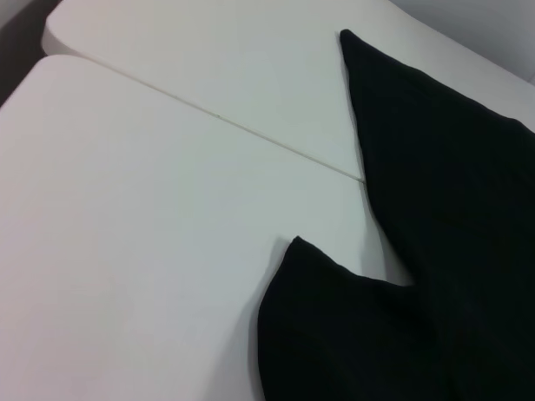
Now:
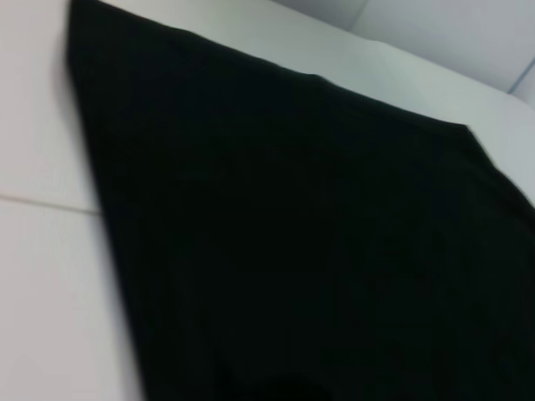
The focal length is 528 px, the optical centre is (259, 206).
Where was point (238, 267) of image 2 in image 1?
[487, 252]
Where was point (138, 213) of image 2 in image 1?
[418, 200]
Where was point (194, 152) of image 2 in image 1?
[442, 165]
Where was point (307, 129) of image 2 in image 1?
[515, 163]
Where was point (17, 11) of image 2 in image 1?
[314, 44]
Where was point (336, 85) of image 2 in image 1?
[530, 130]
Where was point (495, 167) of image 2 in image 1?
out of view
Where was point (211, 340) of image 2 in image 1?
[480, 293]
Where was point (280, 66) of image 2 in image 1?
[487, 107]
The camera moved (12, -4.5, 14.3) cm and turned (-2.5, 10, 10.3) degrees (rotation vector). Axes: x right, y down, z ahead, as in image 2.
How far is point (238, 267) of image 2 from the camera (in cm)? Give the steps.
In image 1: (487, 252)
Lens distortion: small
Corrected for the turn = (487, 252) rotated by (2.5, -10, -10.3) degrees = (387, 196)
Shift in x = 387 − 238 = 149 px
Pixels from centre = 387 − 259 = 128 px
Depth = (focal length × move right − pixels from centre × move ahead) / shift = (528 × 12 − 128 × 14.3) / 149 = (6336 − 1830.4) / 149 = 4505.6 / 149 = 30.2 cm
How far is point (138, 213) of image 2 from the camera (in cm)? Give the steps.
In image 1: (418, 200)
Lens distortion: small
Corrected for the turn = (418, 200) rotated by (2.5, -10, -10.3) degrees = (317, 158)
Shift in x = 317 − 138 = 179 px
Pixels from centre = 317 − 259 = 58 px
Depth = (focal length × move right − pixels from centre × move ahead) / shift = (528 × 12 − 58 × 14.3) / 179 = (6336 − 829.4) / 179 = 5506.6 / 179 = 30.8 cm
